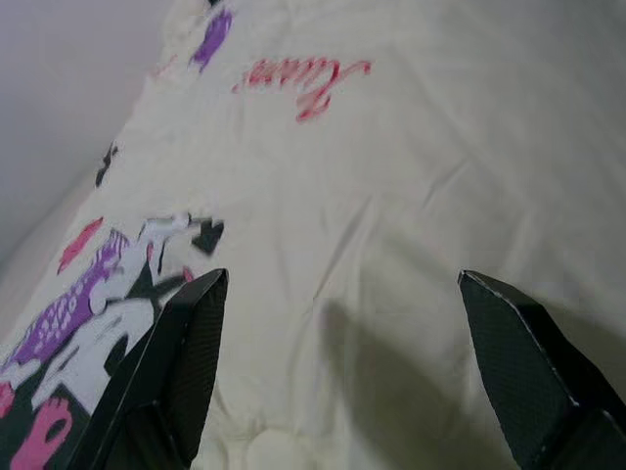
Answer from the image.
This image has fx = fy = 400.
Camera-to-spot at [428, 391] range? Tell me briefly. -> Roughly 11.7 cm from the viewpoint.
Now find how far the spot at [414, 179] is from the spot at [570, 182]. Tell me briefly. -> approx 5.3 cm
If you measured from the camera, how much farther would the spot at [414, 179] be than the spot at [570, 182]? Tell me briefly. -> Around 2.3 cm deeper.
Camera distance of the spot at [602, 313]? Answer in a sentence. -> The camera is 11.1 cm from the spot at [602, 313].
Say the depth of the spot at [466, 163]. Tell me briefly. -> Estimated at 14.9 cm.
